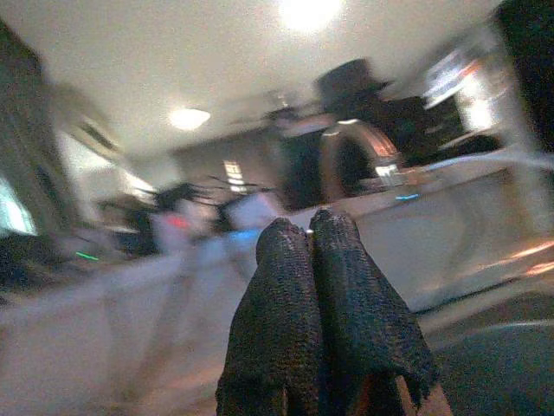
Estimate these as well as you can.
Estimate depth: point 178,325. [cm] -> Approx. 51.2 cm
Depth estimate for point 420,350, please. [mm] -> Approx. 61 mm
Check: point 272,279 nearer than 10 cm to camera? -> Yes
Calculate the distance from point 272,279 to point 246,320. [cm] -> Approx. 0.9 cm
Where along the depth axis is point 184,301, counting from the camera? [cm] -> Approx. 51.4 cm
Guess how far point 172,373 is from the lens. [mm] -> Approx. 513 mm
